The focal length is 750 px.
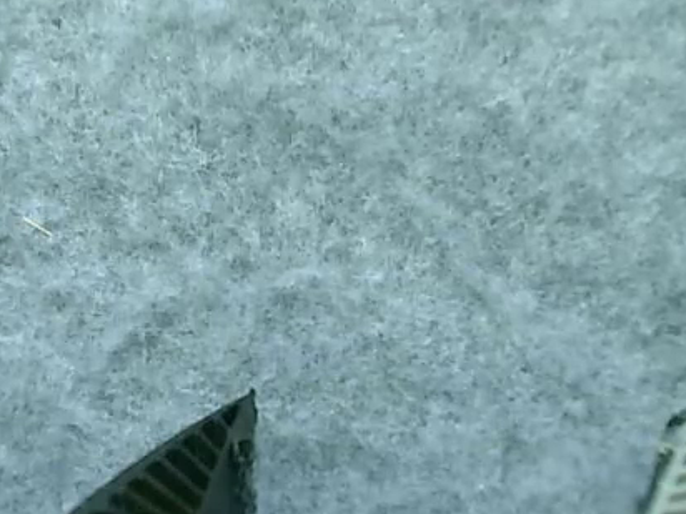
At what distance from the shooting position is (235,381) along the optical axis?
134 mm

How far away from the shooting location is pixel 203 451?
113mm

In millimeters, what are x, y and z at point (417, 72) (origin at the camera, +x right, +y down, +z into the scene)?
(13, -33, 140)

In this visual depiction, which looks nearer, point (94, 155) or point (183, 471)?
point (183, 471)

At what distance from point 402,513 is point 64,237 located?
0.080 m

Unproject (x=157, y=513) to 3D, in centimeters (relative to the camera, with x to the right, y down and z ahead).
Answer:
(-2.5, 3.4, 9.7)

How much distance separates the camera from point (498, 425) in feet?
0.434

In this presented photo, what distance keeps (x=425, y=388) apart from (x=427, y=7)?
6.8cm

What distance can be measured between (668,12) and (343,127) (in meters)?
0.059

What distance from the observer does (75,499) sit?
0.432ft

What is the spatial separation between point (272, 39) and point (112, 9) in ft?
0.102

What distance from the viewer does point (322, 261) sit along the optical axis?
0.136 m

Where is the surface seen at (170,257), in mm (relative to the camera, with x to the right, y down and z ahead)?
(-32, 0, 137)

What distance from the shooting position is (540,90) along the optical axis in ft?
0.456

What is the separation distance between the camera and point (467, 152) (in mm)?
138

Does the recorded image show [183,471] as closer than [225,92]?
Yes

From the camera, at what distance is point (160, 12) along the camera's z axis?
0.466 ft

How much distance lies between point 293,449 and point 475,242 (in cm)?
4.9

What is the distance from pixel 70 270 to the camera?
0.448 feet

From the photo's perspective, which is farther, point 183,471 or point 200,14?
point 200,14

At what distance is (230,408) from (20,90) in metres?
0.073
